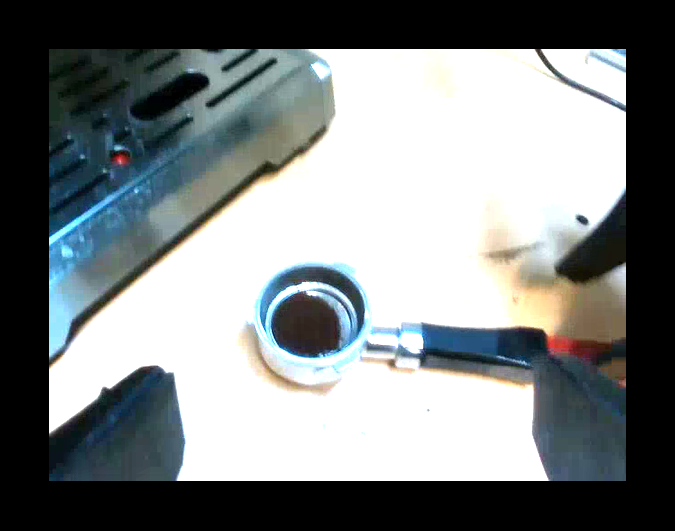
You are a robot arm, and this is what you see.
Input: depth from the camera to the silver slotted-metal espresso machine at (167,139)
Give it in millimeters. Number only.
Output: 300
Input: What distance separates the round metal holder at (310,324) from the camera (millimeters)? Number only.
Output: 285
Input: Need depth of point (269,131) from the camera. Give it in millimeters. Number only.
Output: 337
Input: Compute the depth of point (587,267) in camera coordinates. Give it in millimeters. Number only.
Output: 305
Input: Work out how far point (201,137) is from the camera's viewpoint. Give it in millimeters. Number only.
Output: 306
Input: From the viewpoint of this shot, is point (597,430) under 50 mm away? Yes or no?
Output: no
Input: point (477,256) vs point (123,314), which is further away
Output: point (477,256)
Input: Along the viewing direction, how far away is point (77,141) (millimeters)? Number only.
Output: 287
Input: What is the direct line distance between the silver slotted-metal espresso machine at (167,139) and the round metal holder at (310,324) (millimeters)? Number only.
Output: 128
